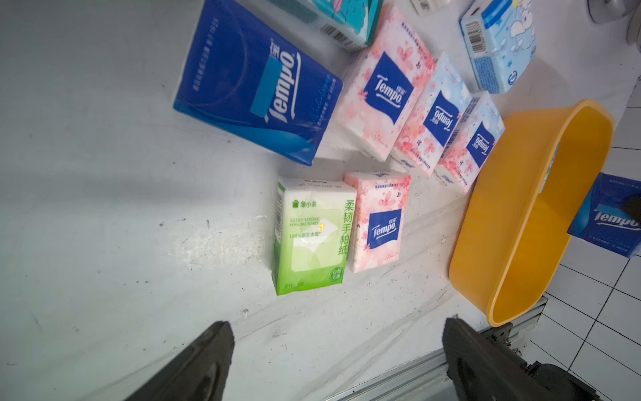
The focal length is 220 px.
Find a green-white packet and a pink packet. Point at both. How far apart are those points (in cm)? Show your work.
Green-white packet: at (314, 215), depth ≈ 14.4 cm
Pink packet: at (390, 70), depth ≈ 13.6 cm
Gap in the image plane ≈ 9.5 cm
Depth gap = 14.4 - 13.6 = 0.8 cm
Total distance = √(gap in the image plane² + depth gap²) = √(9.5² + 0.8²) = 9.5 cm
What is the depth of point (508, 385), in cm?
6.0
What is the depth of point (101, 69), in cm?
10.2
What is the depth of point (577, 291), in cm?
52.8
